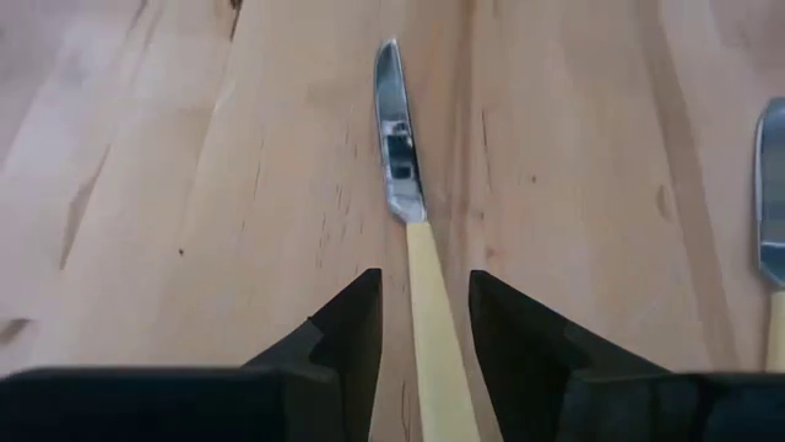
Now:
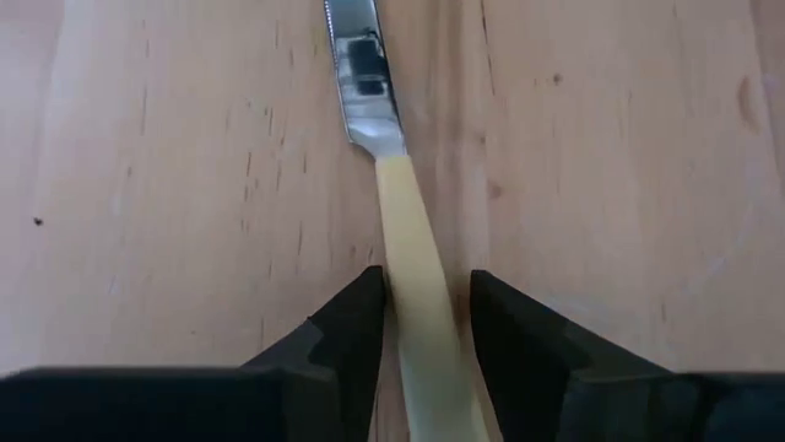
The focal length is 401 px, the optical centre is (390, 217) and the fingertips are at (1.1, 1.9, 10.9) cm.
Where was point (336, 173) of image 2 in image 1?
[382, 235]
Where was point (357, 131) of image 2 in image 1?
[394, 204]
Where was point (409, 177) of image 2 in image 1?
[428, 237]
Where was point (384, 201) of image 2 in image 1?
[411, 252]
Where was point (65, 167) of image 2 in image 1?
[202, 216]
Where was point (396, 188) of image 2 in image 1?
[419, 244]
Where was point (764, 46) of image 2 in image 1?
[674, 165]
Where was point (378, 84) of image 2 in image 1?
[408, 169]
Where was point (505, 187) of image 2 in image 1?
[497, 250]
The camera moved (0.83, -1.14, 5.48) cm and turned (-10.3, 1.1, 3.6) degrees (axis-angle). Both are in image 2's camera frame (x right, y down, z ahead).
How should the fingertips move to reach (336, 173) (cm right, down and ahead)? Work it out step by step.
Same point in image 1: (382, 235)
Lens distortion: small
With the camera's turn undone = (382, 235) rotated by (10.3, -1.1, -3.6) degrees = (373, 163)
Disparity in x = 373 - 336 = 37 px
Pixels from centre = 373 - 390 = -17 px
Depth = (focal length · move right - pixels from centre · move ahead) / disparity = (401 · 0.83 - (-17) · 5.48) / 37 = (332.83 - (-93.16)) / 37 = 425.99 / 37 = 11.5 cm
Right of the camera = (x - centre x) · depth / focal length = (336 - 390) · 11.5 / 401 = -1.5 cm
Down from the camera = (y - centre y) · depth / focal length = (173 - 217) · 11.5 / 401 = -1.3 cm
From the fingertips = (right, down, depth) - fingertips = (-1.5, -1.3, 11.5) - (1.1, 1.9, 10.9) = (-2.6, -3.2, 0.6) cm
Between the fingers? no
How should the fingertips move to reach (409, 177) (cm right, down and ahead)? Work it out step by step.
Same point in image 1: (428, 237)
Lens distortion: small
With the camera's turn undone = (428, 237) rotated by (10.3, -1.1, -3.6) degrees = (419, 162)
Disparity in y = 162 - 177 = -15 px
Pixels from centre = 162 - 217 = -55 px
Depth = (focal length · move down - pixels from centre · move ahead) / disparity = (401 · (-1.14) - (-55) · 5.48) / (-15) = (-457.14 - (-301.4)) / (-15) = -155.74 / (-15) = 10.4 cm
Right of the camera = (x - centre x) · depth / focal length = (409 - 390) · 10.4 / 401 = 0.5 cm
Down from the camera = (y - centre y) · depth / focal length = (177 - 217) · 10.4 / 401 = -1.0 cm
From the fingertips = (right, down, depth) - fingertips = (0.5, -1.0, 10.4) - (1.1, 1.9, 10.9) = (-0.6, -2.9, -0.5) cm
Between the fingers? no
